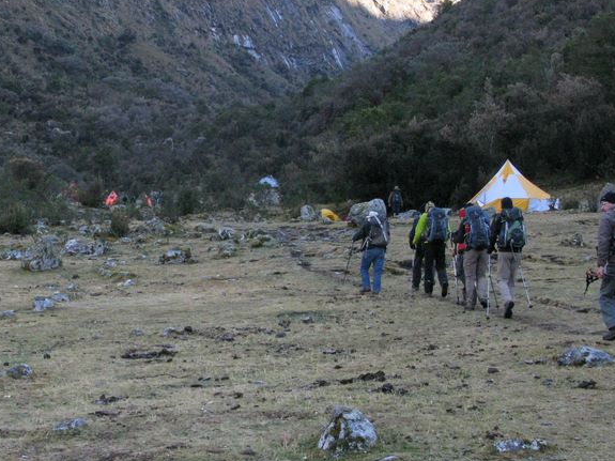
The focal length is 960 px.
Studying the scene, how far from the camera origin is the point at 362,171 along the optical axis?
35.4m

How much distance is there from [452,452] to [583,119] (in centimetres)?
2753

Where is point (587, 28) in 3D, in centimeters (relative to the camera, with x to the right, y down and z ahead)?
(1161, -842, 4072)

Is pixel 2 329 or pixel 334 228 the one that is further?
pixel 334 228

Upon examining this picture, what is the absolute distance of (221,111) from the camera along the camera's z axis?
210 feet

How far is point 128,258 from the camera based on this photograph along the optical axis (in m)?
19.8

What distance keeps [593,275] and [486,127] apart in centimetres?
2444

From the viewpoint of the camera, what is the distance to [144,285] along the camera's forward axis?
51.8 ft

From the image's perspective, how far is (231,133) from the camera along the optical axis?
59.9m

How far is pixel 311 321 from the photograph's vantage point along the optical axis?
1150 centimetres

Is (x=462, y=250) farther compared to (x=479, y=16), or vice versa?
(x=479, y=16)

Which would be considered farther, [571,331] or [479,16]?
[479,16]

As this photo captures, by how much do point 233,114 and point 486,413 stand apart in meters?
56.7

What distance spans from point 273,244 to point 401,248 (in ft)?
10.4

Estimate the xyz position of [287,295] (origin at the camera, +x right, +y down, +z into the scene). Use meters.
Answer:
(-0.30, 0.94, 13.98)

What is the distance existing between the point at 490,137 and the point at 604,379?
26835 millimetres

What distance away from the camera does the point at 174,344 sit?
32.8 ft

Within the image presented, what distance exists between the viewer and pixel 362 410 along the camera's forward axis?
677 centimetres

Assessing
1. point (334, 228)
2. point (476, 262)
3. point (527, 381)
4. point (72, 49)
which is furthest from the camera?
point (72, 49)

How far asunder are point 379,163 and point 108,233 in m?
12.6

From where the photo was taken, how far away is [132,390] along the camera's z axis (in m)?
7.69

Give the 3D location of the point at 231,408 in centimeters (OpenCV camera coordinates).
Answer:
(-55, 128, 699)

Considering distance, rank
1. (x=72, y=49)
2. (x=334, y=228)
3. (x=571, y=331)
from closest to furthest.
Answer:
(x=571, y=331) → (x=334, y=228) → (x=72, y=49)
